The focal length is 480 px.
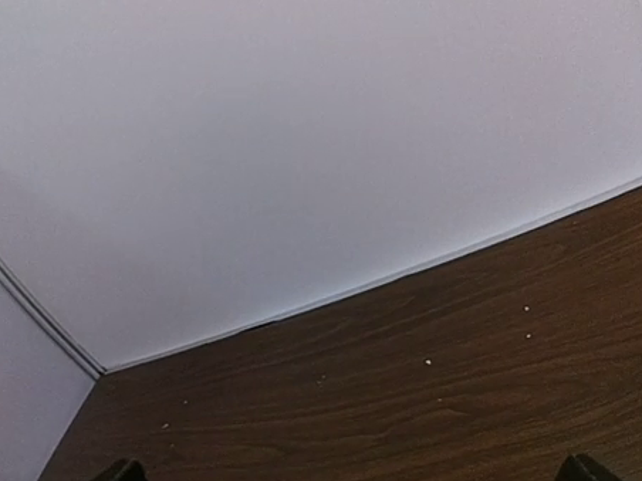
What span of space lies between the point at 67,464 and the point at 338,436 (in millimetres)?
578

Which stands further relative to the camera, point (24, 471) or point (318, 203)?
point (24, 471)

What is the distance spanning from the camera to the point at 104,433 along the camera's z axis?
0.737m

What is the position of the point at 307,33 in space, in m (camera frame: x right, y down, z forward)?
(-0.017, -0.228, 0.499)

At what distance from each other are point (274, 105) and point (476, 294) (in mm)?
318

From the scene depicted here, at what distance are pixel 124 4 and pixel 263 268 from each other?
0.414 m

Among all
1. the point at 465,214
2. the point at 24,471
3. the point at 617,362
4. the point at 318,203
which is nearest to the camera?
the point at 617,362

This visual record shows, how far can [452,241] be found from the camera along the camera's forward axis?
1.950ft

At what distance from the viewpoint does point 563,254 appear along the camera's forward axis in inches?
18.45

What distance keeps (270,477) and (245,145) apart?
39.3cm

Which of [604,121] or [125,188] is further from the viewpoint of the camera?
[125,188]

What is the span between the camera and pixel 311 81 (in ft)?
1.737

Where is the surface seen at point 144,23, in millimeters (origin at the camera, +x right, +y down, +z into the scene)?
(-223, -268, 532)

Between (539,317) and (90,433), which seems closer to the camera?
(539,317)

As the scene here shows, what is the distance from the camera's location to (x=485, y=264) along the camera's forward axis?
0.538 meters

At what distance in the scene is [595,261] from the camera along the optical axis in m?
0.432

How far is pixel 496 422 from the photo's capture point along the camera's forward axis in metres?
0.365

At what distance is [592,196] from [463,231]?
0.169 m

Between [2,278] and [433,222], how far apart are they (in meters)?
0.880

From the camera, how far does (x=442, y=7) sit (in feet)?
1.472

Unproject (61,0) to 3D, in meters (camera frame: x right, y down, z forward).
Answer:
(-0.356, -0.322, 0.534)

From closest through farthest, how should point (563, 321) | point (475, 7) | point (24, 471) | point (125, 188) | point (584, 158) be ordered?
point (563, 321) < point (475, 7) < point (584, 158) < point (125, 188) < point (24, 471)

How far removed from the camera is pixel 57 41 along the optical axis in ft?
1.877
